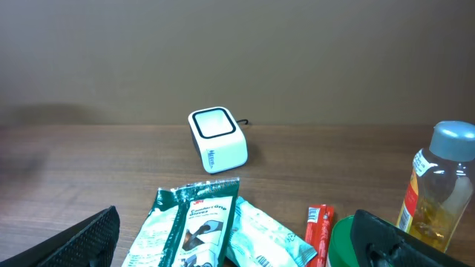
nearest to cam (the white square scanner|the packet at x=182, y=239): the packet
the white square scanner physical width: 9.2cm
